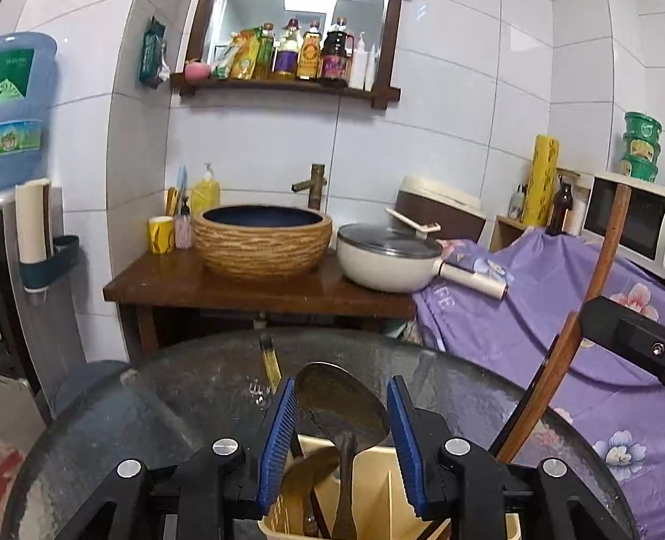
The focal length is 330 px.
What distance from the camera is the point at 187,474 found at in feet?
0.201

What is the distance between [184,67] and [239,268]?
0.735m

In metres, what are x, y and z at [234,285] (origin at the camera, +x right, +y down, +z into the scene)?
(-0.237, 0.035, 0.779)

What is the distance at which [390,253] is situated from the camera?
2.502 feet

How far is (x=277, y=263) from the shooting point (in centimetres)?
77.1

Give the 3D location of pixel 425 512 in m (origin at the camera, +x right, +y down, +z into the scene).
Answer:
(0.021, 0.055, 0.058)

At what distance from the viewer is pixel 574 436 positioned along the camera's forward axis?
36.5 centimetres

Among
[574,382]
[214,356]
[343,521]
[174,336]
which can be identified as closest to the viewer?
[343,521]

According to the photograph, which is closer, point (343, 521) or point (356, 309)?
point (343, 521)

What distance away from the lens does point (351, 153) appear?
43.66 inches

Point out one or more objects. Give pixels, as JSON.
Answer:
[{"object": "metal spoon", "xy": [339, 412]}]

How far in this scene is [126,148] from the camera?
73.9 centimetres

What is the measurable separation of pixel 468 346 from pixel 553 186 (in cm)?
75.9

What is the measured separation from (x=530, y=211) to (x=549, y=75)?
68.7 centimetres

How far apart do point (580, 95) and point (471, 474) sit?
1467 mm

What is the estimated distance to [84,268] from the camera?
0.722 m

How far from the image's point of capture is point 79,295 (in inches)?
29.23

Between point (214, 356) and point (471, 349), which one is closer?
point (214, 356)
